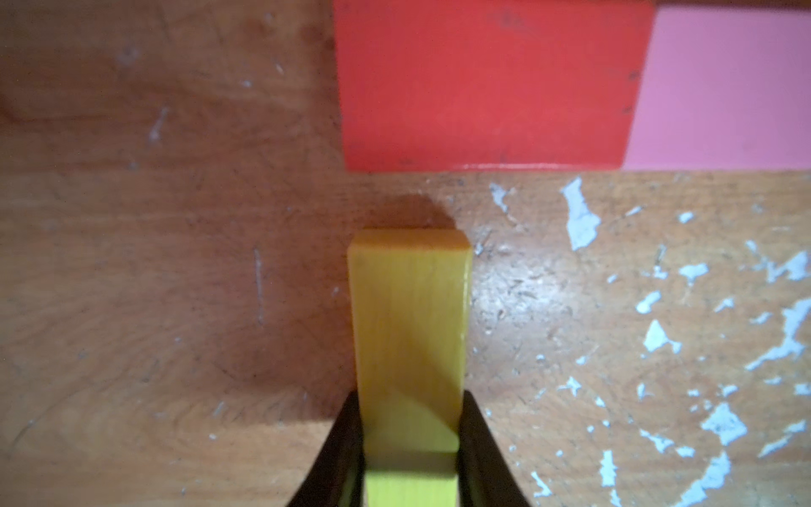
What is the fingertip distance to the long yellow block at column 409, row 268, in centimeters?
Approximately 5.4 cm.
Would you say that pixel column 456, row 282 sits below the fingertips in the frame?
No.
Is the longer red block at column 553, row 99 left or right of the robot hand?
Right, as far as I can tell.
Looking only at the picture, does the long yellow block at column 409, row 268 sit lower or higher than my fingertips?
In the picture, the long yellow block at column 409, row 268 appears higher than the fingertips.
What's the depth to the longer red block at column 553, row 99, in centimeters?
It's 5.8 cm away.
